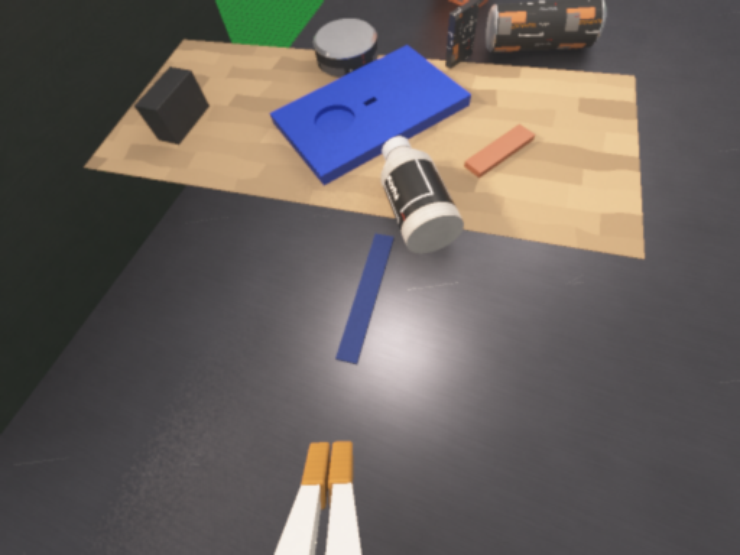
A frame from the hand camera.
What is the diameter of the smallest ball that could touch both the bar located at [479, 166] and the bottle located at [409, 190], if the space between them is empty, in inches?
1.8

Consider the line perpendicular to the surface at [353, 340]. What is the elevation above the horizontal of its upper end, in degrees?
89

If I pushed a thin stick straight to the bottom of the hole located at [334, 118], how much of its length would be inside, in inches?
0.3

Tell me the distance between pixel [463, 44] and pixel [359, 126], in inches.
7.3

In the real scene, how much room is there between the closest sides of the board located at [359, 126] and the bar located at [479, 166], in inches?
2.7

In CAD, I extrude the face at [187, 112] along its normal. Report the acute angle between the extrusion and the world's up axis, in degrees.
90

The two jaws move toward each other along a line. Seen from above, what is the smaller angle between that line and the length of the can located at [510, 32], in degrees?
6

